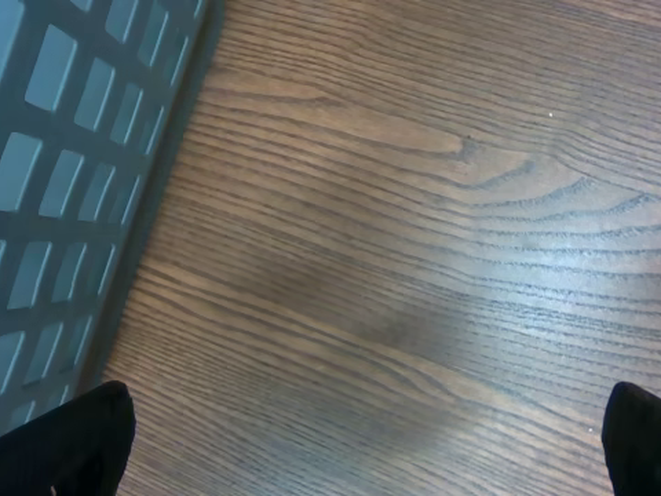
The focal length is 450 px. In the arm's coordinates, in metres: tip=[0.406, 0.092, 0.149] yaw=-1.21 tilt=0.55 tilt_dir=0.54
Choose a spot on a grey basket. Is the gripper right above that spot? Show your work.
Grey basket: at (61, 77)
Where the gripper would land: (389, 332)
Error right in the picture: about -0.106 m
Error up in the picture: about 0.096 m
Picture right, in the arm's axes = (cos(yaw), sin(yaw)) = (cos(-1.21), sin(-1.21)) = (0.353, -0.936)
Picture up, in the arm's axes = (-sin(yaw), cos(yaw)) = (0.936, 0.353)
Move = error right * picture right + error up * picture up = -0.106 * (0.353, -0.936) + 0.096 * (0.936, 0.353) = (0.052, 0.133) m
New position = tip + move = (0.406, 0.092) + (0.052, 0.133) = (0.458, 0.225) m
Length of the move = sqrt(0.052^2 + 0.133^2) = 0.143 m
Lined up (within 0.02 m)? 0.143 >= 0.02, so no
